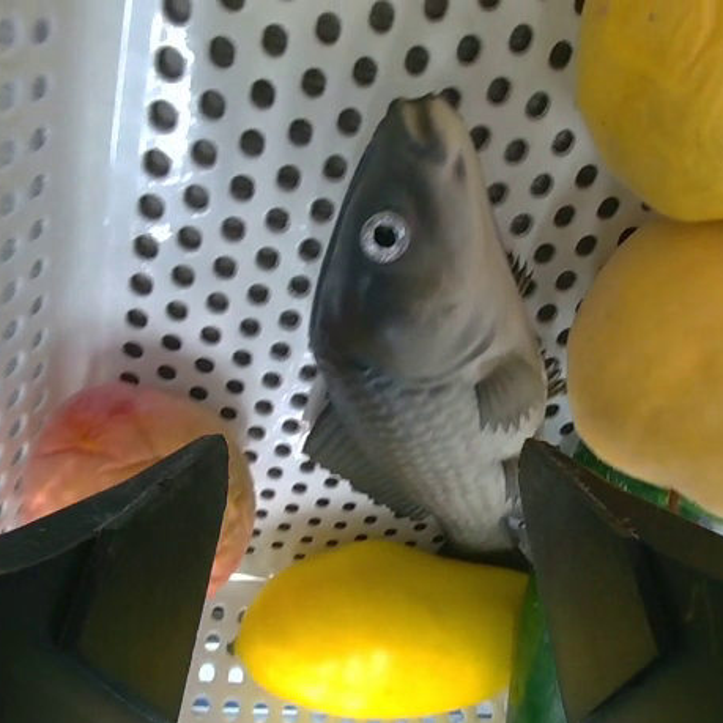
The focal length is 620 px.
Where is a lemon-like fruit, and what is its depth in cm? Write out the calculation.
Pixel: (380, 630)
Endpoints: (247, 609), (512, 655)
Size in the image = sqrt((512 - 247)^2 + (655 - 609)^2) = 269 px
Actual size: about 9.9 cm
Depth = focal length * actual size / size in the image = 620 * 9.9 / 269 = 22.8 cm
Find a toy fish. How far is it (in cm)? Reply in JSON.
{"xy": [421, 331], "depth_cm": 14.2}
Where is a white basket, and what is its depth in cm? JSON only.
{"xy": [191, 189], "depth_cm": 15.9}
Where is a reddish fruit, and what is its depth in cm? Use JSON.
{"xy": [112, 451], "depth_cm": 15.9}
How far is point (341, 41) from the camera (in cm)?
13.9
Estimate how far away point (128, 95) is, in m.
0.142
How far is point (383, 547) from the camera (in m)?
0.239
